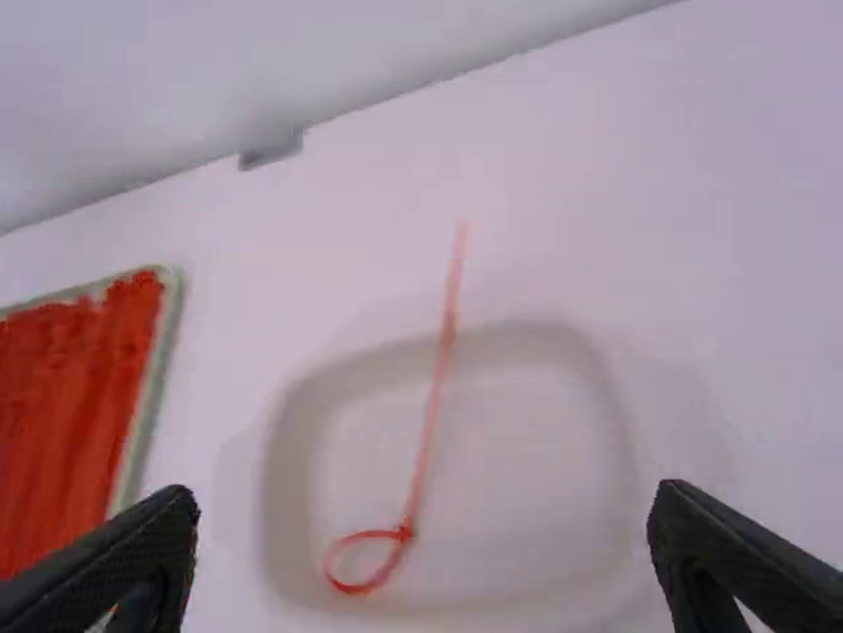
Q: Could you tell me how far to the left or right the white bowl @ (x=580, y=397) is from the fingers in cm? No need to be exact. Don't use digits.
A: right: eight centimetres
